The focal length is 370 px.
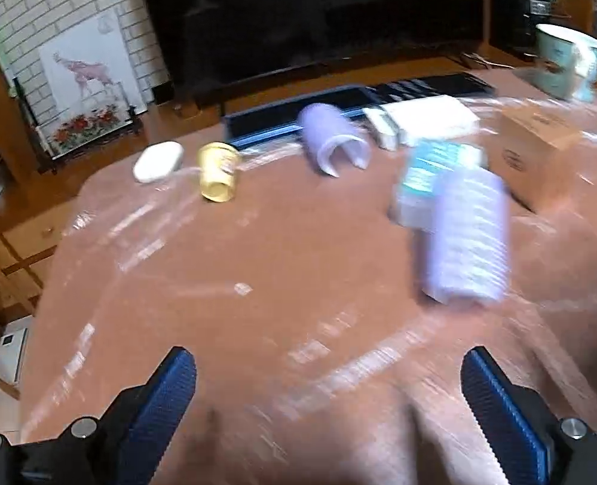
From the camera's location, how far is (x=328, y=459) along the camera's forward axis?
0.473 ft

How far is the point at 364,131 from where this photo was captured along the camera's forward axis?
0.331 m

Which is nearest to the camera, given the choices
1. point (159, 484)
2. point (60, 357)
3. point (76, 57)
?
point (159, 484)

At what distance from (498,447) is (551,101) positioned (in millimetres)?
417

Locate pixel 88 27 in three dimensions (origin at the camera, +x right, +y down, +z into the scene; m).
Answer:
(-0.900, -0.908, 1.161)

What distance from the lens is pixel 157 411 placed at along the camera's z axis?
0.271 ft

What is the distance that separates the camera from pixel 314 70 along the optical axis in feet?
4.166

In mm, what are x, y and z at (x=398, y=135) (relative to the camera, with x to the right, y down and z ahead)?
(84, -93, 297)

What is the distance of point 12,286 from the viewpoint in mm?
1279

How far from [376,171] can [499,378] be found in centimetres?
22.3

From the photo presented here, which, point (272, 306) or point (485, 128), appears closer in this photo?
point (272, 306)

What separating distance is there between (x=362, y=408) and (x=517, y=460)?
10.3 cm

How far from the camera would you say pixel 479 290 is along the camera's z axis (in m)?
0.159

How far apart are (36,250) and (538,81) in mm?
1643

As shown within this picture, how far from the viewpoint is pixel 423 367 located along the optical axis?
0.548 ft

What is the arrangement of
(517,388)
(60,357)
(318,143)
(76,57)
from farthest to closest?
(76,57)
(318,143)
(60,357)
(517,388)

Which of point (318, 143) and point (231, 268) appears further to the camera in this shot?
point (318, 143)

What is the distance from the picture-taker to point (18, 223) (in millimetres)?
1126

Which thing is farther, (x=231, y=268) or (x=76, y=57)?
(x=76, y=57)

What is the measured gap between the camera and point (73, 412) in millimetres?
179

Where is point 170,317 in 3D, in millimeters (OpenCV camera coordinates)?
(-82, 47, 220)

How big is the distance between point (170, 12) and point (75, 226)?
972 millimetres

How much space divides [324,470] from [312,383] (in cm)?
4.5
